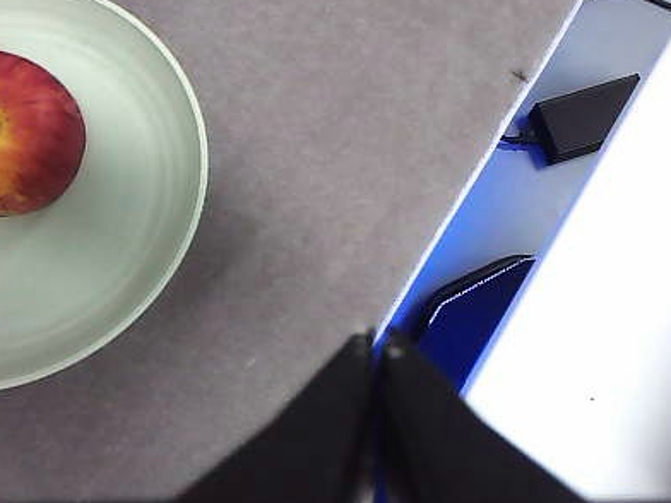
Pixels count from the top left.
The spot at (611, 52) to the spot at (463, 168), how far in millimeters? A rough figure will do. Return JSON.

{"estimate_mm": 987}

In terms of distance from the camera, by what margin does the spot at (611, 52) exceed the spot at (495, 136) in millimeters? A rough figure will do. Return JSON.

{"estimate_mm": 853}

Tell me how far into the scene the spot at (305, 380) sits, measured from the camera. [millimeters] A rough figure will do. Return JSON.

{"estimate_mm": 375}

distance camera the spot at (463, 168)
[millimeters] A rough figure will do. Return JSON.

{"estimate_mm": 397}

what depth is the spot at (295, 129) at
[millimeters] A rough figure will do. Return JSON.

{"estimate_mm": 398}

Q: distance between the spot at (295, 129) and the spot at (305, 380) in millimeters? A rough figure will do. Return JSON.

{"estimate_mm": 126}

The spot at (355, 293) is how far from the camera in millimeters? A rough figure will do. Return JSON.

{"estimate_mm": 383}

